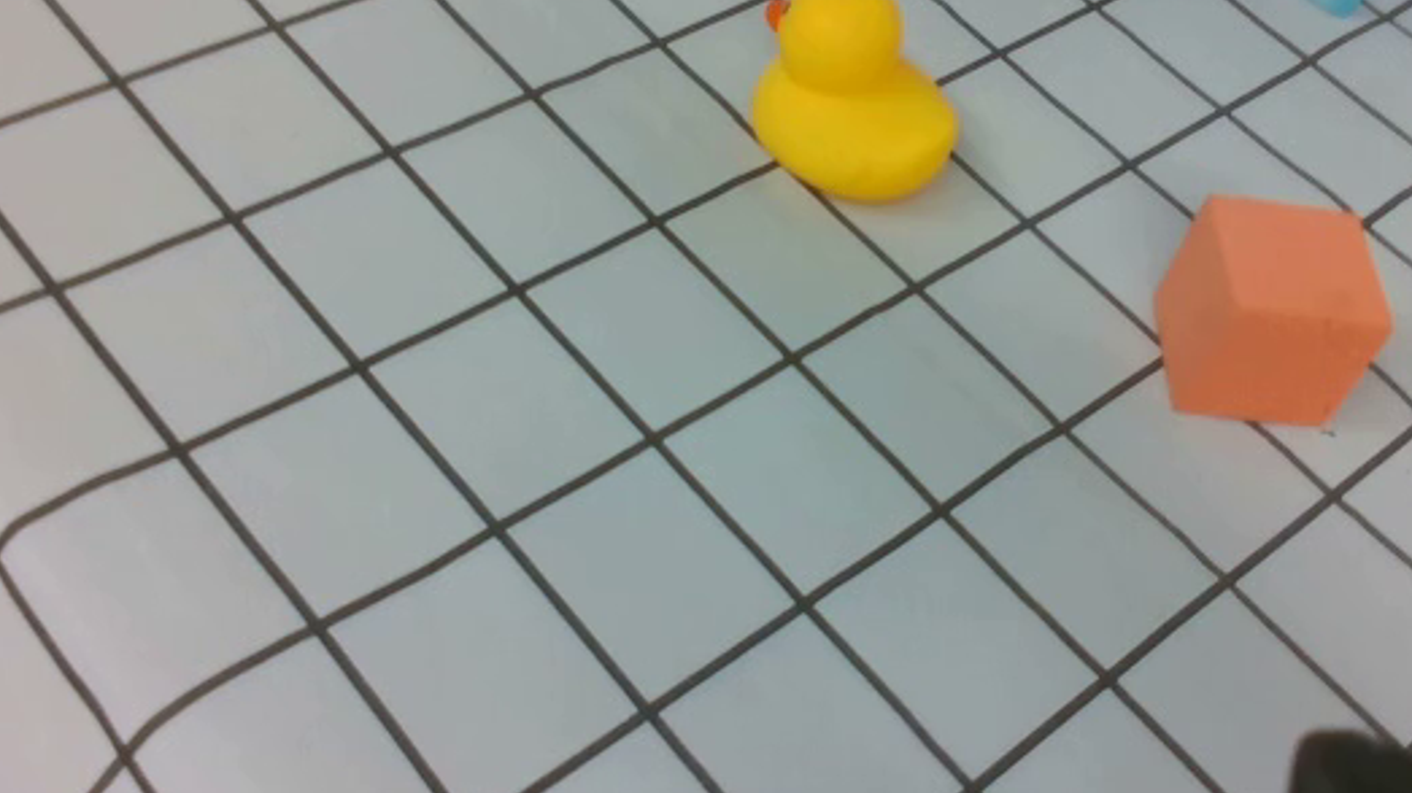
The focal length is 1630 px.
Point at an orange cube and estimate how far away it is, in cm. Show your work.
Location: (1272, 308)
Edges: (1156, 298), (1392, 325)
Apparent span = √((1392 - 1156)² + (325 - 298)²) = 238 px
Physical span ≈ 5.5 cm
Distance from the camera = focal length · physical span / apparent span = 1630 · 5.5 / 238 = 37.7 cm
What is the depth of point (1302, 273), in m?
0.363
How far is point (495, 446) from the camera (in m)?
0.339
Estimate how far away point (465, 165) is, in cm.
38.6
